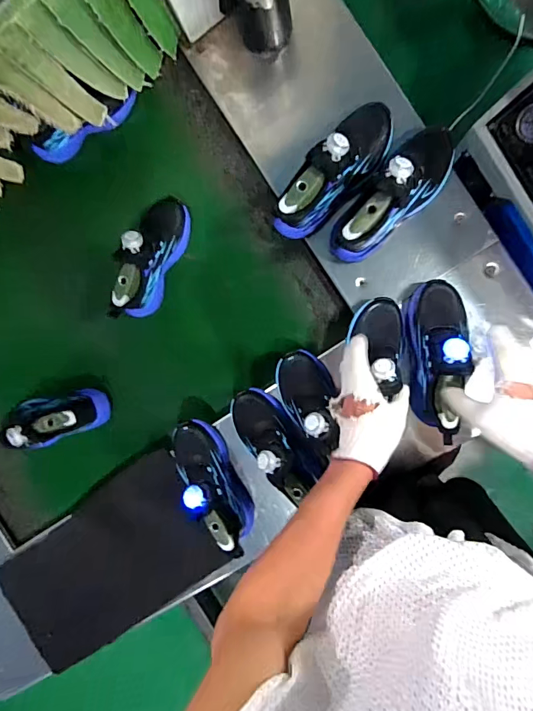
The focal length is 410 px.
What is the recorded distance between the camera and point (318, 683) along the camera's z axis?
34.5 centimetres

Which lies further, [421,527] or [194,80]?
[194,80]

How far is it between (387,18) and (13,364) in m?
1.598

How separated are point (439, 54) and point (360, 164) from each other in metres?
1.118

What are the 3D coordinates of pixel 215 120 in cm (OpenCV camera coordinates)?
(-8.3, -38.5, 67.8)

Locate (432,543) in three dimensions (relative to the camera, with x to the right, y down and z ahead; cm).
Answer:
(18.0, 20.3, 44.8)

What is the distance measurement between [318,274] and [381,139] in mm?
215

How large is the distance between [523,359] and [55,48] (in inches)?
31.16

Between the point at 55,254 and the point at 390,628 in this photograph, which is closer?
the point at 390,628

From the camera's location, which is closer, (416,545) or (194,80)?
(416,545)

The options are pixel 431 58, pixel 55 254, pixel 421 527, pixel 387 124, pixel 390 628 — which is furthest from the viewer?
pixel 431 58

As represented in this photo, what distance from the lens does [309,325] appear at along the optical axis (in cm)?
70.6

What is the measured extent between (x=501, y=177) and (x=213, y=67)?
0.509 meters

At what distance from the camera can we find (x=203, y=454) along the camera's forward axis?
2.133ft

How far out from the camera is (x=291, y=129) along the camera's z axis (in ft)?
2.172

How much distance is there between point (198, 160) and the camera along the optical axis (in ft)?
2.344

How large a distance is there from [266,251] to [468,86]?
1.065 metres

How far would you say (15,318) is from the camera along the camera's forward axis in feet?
2.695

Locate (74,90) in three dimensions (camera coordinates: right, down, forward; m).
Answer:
(-0.283, -0.391, 0.609)

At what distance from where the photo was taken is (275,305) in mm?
717

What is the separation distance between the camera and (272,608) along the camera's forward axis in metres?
0.391

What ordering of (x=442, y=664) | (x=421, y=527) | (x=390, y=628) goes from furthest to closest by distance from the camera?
(x=421, y=527)
(x=390, y=628)
(x=442, y=664)

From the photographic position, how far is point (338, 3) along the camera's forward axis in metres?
0.623
